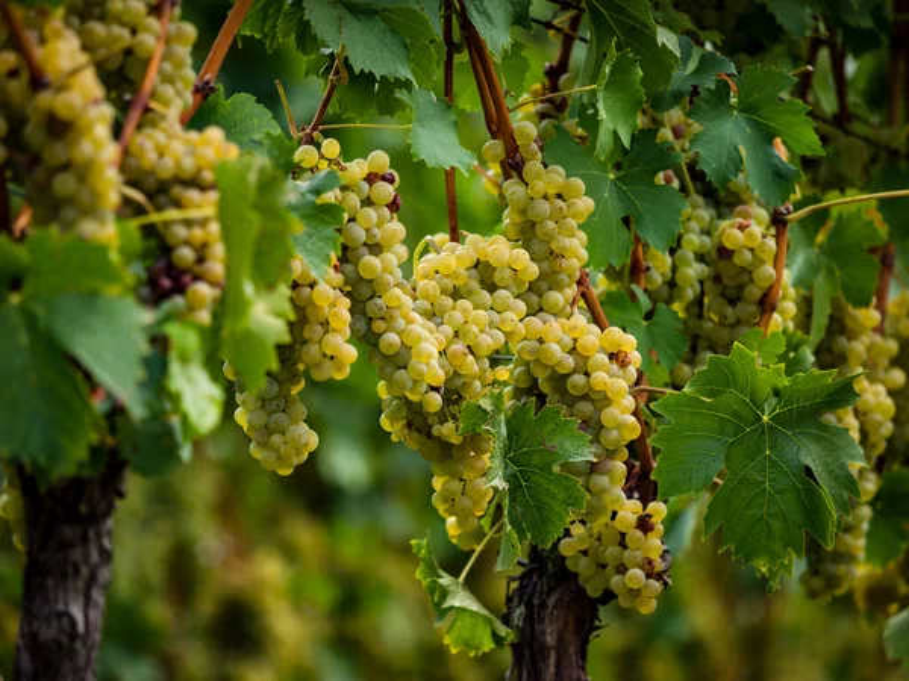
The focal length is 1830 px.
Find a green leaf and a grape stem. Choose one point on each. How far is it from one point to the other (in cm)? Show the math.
Green leaf: at (761, 456), depth ~ 127.8 cm
Grape stem: at (491, 87), depth ~ 128.6 cm
Gap across the image ~ 32.0 cm
Depth gap = 128.6 - 127.8 = 0.8 cm
Distance = sqrt(gap across the image**2 + depth gap**2) = sqrt(32.0**2 + 0.8**2) = 32.0 cm
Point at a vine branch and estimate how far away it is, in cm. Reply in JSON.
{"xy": [777, 265], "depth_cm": 138.8}
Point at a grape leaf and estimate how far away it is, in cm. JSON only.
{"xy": [255, 265], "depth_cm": 100.7}
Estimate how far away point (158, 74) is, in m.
1.052
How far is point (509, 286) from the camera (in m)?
1.240
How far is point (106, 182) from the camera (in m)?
0.961
